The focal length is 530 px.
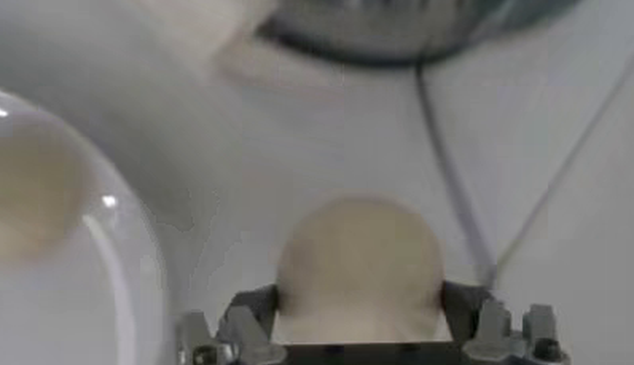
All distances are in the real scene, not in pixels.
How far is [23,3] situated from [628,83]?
0.585 metres

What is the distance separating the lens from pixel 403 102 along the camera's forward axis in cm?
47.6

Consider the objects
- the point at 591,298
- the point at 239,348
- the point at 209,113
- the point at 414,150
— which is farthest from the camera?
the point at 591,298

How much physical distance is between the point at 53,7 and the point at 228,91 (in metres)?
0.135

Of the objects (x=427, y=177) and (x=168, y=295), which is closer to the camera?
(x=168, y=295)

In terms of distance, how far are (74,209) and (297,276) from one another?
0.212 meters

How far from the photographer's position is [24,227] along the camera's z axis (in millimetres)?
355

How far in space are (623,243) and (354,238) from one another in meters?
0.459

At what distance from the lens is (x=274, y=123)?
1.438 ft

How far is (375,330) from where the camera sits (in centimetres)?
22.8

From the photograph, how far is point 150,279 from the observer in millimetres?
390

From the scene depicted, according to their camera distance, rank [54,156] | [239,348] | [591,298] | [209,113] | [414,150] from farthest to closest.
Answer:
[591,298] > [414,150] > [209,113] > [54,156] > [239,348]

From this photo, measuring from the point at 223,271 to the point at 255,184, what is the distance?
75 mm

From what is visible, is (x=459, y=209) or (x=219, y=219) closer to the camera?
(x=219, y=219)

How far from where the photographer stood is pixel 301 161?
0.447 metres

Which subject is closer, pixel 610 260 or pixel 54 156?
pixel 54 156

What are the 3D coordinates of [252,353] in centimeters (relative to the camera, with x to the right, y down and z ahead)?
(-1.9, 5.1, 15.8)

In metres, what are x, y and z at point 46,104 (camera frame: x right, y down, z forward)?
(-0.192, -0.056, 0.385)

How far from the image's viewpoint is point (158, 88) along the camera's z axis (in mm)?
408

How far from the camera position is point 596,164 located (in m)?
0.543

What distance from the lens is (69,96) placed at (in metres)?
0.389

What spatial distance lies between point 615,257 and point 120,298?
0.501m

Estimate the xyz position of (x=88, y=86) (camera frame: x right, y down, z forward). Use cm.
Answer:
(-16.6, -7.0, 39.2)
